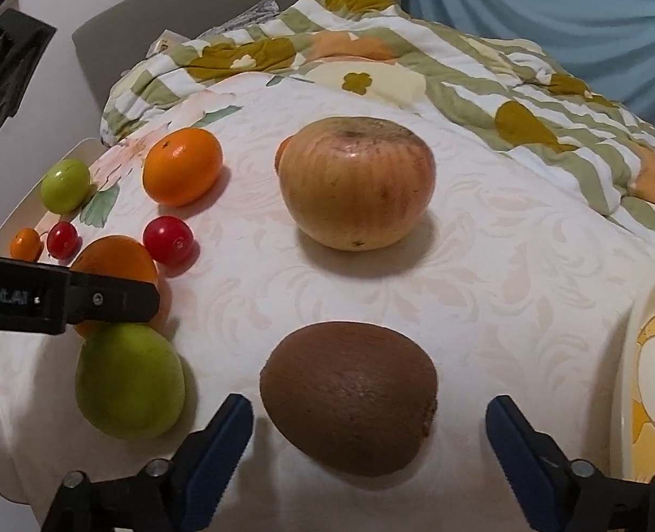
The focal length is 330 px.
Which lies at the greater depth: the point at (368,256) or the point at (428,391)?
point at (368,256)
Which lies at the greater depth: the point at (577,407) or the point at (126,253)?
point at (126,253)
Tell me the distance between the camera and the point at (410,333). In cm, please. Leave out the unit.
14.0
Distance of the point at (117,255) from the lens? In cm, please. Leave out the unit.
13.9
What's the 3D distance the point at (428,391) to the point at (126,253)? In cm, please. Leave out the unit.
14.9
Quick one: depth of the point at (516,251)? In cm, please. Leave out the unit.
15.8
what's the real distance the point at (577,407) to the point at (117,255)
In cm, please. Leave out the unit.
22.8
